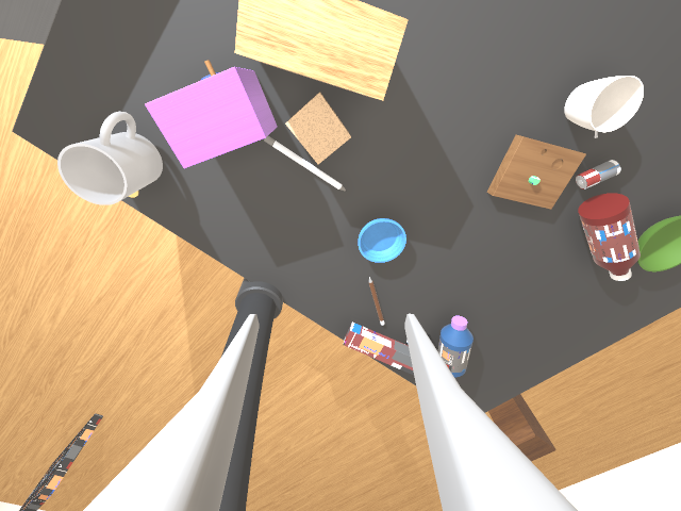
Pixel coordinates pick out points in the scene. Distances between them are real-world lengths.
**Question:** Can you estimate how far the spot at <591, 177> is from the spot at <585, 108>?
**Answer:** 5.0 in.

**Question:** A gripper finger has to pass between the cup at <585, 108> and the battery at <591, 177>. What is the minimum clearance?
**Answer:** 3.0 in.

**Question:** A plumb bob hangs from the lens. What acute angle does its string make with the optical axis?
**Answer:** 31°.

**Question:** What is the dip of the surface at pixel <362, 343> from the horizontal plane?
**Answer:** 16°.

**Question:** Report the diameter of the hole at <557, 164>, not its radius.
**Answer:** 0.7 in.

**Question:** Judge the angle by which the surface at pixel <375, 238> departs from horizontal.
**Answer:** 0°.

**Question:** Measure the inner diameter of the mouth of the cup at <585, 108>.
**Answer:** 2.5 in.

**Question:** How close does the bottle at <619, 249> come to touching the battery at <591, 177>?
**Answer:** 1.2 in.

